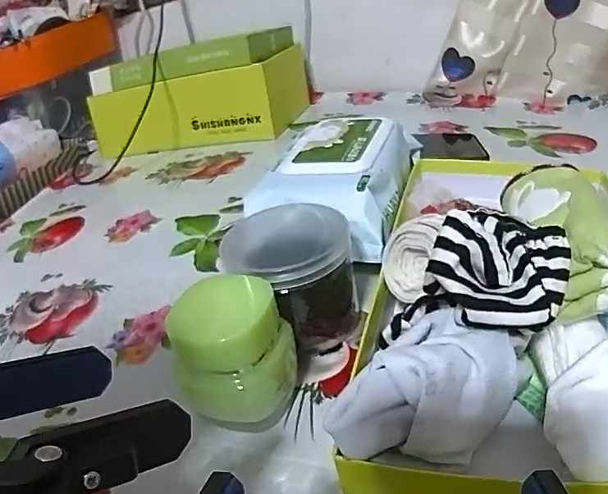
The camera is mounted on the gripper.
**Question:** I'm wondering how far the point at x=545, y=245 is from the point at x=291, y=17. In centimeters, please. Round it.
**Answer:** 62

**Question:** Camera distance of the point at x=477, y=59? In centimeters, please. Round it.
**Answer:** 60

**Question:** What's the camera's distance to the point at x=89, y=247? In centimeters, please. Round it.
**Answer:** 44

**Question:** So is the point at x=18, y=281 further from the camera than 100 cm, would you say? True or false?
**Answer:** False.

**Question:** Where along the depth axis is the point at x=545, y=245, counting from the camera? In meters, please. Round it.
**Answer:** 0.20

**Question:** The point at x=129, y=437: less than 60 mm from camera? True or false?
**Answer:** False.

